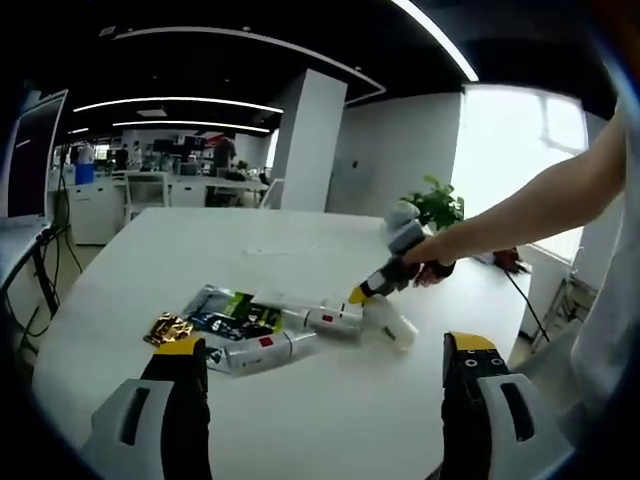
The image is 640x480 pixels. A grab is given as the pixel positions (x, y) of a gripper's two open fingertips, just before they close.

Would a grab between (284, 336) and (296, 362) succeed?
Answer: Yes

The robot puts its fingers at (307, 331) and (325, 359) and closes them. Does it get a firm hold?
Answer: No

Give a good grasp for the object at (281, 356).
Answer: [[262, 334], [279, 376]]

